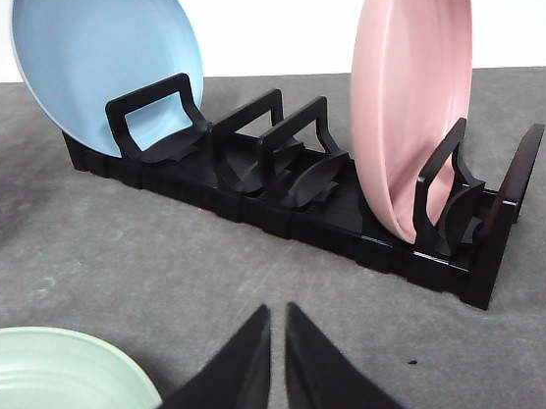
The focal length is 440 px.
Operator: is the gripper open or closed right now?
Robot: it looks almost closed, with just a thin gap between the fingers.
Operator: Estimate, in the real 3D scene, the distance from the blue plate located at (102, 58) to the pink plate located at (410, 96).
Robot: Somewhere around 29.3 centimetres.
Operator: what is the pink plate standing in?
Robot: the pink plate is standing in a black rack.
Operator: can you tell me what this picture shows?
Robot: a black dish rack on a grey surface holds a blue plate and a pink plate, with a pale green dish partly in view in front and blurry dark gripper fingers at the bottom edge.
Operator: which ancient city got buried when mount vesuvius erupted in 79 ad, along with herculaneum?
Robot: that was pompeii, a roman city near modern naples.
